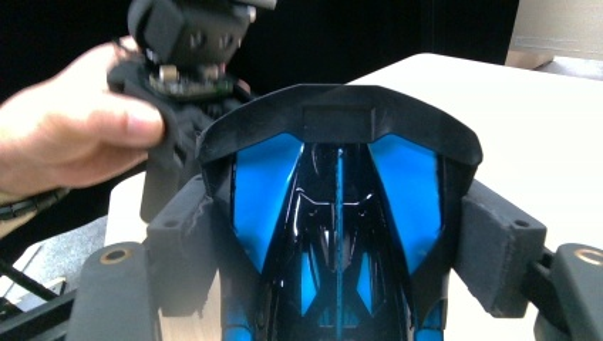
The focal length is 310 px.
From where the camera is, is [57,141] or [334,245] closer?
[334,245]

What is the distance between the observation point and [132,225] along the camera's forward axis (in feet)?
1.217

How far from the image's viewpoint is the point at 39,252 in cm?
159.2

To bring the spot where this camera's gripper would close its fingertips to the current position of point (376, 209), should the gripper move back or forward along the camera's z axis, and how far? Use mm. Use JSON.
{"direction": "back", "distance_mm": 38}

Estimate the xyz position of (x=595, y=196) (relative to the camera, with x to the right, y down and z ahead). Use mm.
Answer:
(232, 21, 243)

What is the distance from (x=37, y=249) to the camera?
161.3cm

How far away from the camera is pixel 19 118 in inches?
6.17

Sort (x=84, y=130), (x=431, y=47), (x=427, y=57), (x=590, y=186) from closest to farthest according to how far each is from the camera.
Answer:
(x=84, y=130) < (x=590, y=186) < (x=427, y=57) < (x=431, y=47)

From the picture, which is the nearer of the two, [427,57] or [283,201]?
[283,201]

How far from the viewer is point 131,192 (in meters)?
0.441

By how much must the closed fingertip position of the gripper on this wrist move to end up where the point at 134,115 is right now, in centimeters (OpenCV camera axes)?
(-8.1, -3.0, 2.2)

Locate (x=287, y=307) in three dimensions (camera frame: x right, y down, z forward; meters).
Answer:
(-0.003, 0.035, 0.078)

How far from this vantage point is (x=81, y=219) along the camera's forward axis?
144.2cm

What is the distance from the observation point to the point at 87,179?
19.4cm

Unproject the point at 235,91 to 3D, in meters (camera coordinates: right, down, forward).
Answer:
(-0.039, -0.046, 0.182)

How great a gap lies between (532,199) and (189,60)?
0.279m

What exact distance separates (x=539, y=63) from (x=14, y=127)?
206.7 centimetres

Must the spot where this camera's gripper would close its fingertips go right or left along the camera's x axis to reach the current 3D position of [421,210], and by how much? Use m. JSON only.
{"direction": "right", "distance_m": 0.020}

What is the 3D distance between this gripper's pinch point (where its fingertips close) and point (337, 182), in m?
0.039

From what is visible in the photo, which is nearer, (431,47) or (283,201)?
(283,201)

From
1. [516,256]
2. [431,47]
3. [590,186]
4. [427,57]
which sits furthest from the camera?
[431,47]

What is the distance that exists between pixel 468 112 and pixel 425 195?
37.1 centimetres

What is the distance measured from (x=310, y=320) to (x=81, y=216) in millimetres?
1712

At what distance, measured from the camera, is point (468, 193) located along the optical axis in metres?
0.076

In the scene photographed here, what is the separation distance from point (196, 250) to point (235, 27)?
0.123 meters

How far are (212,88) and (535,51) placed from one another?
158.5 cm

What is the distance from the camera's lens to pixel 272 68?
0.957 m
